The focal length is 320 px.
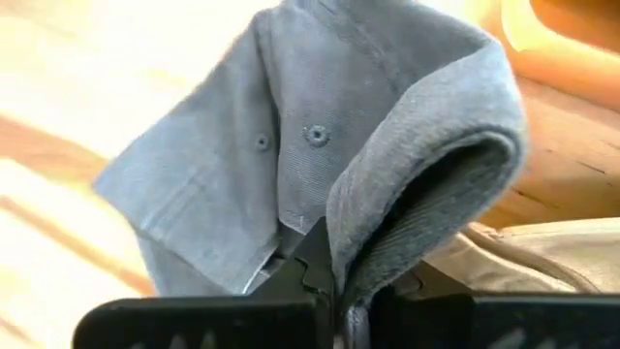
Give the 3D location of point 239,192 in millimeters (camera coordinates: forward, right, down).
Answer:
(165, -40, 9)

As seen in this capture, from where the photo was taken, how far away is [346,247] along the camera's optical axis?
7.7 cm

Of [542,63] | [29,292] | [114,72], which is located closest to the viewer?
[542,63]

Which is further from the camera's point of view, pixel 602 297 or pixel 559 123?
pixel 559 123

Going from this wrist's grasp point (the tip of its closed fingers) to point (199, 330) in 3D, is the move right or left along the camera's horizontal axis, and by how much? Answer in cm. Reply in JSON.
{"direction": "left", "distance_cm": 2.4}

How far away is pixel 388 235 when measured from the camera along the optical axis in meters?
0.073

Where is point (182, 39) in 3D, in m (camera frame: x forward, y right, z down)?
(0.211, -0.090, -0.092)

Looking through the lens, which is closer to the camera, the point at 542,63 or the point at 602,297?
the point at 602,297

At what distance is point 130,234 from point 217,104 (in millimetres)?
138

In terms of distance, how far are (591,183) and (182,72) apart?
9.79 inches

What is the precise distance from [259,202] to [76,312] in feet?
0.735

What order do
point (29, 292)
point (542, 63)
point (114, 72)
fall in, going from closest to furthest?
point (542, 63) < point (114, 72) < point (29, 292)

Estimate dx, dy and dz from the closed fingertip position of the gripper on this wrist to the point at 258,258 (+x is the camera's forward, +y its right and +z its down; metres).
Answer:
(0.052, -0.040, 0.024)

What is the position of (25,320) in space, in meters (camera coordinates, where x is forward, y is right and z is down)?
(0.280, -0.260, 0.130)

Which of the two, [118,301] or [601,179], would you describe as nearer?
[118,301]

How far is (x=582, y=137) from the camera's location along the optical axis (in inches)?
6.20

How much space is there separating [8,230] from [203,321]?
354 mm

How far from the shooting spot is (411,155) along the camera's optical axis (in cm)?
6.3

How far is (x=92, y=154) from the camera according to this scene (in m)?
0.241

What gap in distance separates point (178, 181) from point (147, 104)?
0.094 metres

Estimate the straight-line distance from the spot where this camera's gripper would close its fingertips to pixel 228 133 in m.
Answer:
0.093

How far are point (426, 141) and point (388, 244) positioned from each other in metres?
0.025

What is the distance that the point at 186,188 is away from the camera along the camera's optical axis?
0.536 ft

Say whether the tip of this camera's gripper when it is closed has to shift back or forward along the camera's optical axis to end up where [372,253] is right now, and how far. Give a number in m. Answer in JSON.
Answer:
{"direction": "back", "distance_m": 0.034}

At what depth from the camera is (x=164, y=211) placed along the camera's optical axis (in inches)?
6.28

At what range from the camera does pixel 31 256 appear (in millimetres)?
270

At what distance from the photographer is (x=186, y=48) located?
8.29 inches
